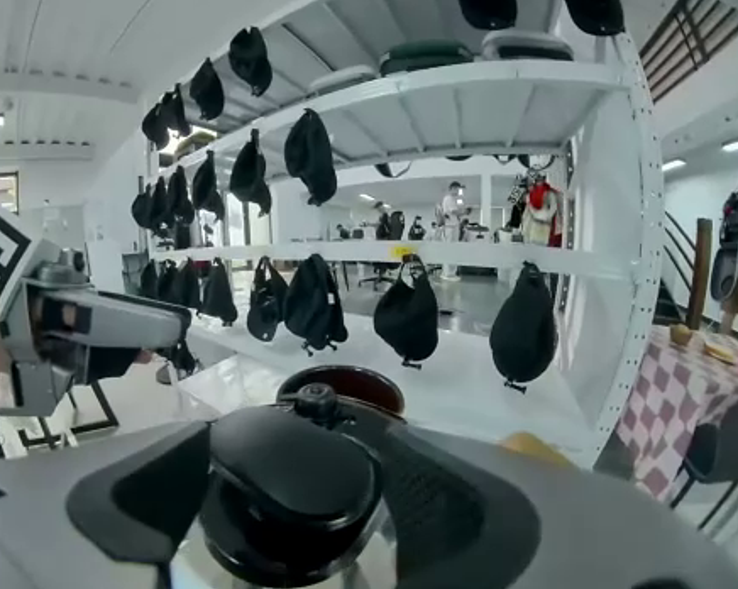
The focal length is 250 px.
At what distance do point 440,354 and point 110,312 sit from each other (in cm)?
97.2

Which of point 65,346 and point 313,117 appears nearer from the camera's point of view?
point 65,346

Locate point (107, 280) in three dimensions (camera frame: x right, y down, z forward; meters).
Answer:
(-3.774, -0.260, 2.481)

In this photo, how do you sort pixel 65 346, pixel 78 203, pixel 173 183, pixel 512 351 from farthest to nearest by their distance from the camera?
pixel 78 203 → pixel 173 183 → pixel 512 351 → pixel 65 346

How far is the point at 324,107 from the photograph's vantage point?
0.615 metres

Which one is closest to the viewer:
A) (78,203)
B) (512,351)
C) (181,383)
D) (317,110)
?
(512,351)

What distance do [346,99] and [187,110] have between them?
3.253ft

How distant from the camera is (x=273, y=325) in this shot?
79.9cm

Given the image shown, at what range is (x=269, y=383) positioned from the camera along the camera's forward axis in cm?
142.4

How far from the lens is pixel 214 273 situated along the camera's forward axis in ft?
2.720

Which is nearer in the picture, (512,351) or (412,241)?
(512,351)

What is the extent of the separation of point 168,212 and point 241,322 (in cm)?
65.4

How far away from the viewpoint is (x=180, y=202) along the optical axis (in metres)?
0.840

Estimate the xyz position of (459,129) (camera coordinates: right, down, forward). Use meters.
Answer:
(0.353, -0.587, 0.856)

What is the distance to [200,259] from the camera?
91.7 centimetres

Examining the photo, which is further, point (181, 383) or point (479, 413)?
point (181, 383)

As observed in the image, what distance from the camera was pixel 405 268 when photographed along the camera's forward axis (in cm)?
63.0

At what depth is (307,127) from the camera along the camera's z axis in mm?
601

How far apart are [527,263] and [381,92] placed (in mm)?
522

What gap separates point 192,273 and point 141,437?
1118 mm

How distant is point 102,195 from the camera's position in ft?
7.826

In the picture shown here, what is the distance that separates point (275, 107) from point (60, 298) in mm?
1663

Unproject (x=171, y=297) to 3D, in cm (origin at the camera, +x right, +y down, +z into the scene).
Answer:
(-89.2, 0.6, 93.6)
